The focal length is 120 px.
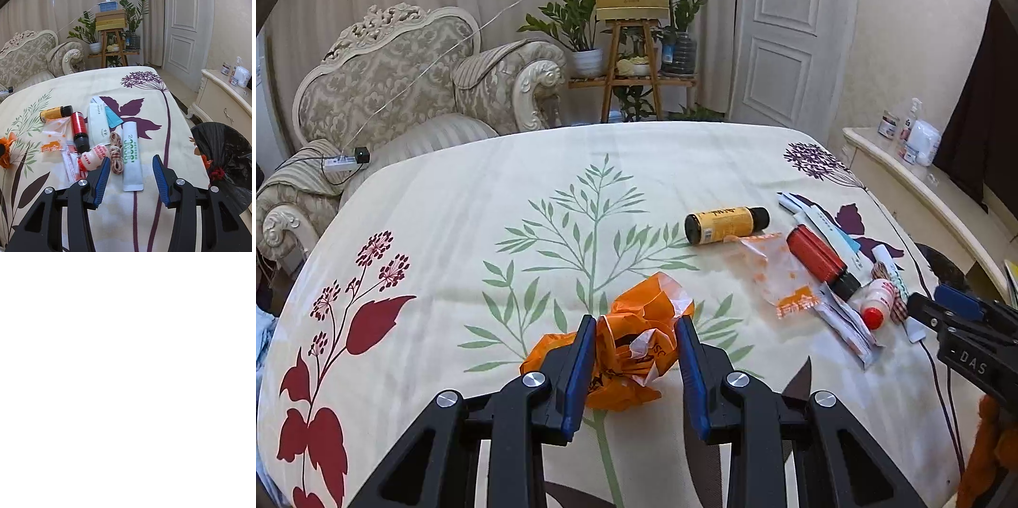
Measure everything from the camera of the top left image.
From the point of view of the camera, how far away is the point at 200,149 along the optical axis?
0.281 m

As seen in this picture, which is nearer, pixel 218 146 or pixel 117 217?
pixel 117 217

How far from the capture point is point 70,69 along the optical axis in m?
0.936

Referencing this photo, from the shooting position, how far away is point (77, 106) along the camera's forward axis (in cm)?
23.8

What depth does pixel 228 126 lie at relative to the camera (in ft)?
0.869

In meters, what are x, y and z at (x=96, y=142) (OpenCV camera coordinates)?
(-0.044, 0.023, 0.168)

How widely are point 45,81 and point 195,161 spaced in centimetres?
53.8

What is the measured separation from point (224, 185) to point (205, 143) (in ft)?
0.467

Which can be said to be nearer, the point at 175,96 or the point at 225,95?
the point at 225,95

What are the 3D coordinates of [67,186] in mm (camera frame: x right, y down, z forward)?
(-77, 77, 126)

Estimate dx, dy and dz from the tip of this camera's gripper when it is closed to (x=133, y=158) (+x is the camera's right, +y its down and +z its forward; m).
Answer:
(0.002, -0.001, 0.014)

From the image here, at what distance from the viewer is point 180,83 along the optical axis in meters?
1.585

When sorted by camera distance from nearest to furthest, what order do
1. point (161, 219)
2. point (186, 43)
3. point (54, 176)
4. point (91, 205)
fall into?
point (91, 205)
point (161, 219)
point (54, 176)
point (186, 43)

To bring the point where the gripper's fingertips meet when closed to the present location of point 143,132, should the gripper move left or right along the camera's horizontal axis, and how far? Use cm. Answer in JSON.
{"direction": "right", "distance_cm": 2.0}

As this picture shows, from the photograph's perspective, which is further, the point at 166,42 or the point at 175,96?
the point at 166,42

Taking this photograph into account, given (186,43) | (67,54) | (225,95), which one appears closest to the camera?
(225,95)

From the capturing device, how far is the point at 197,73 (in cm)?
129.2

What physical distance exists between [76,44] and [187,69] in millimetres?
1474

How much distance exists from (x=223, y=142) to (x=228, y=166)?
0.083 m

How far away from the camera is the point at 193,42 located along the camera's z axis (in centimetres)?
108.9

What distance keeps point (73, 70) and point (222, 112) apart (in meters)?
1.325

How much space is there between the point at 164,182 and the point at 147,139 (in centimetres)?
9.6

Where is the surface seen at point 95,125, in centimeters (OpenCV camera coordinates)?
(-4.7, -0.1, 18.1)

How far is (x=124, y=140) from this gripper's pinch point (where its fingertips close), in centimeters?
3.9

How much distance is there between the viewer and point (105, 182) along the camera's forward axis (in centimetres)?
9.1

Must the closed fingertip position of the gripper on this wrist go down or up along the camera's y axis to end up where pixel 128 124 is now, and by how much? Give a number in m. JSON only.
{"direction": "up", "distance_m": 0.044}

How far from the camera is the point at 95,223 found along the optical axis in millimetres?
96
